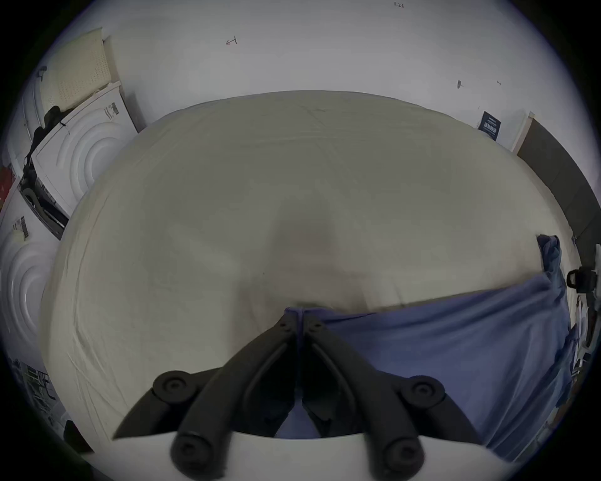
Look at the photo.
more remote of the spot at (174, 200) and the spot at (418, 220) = The spot at (174, 200)
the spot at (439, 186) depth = 7 inches
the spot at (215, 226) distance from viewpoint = 6 inches
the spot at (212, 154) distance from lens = 10 inches
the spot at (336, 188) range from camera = 7 inches
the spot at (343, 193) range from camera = 7 inches
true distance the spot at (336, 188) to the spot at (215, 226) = 5 inches
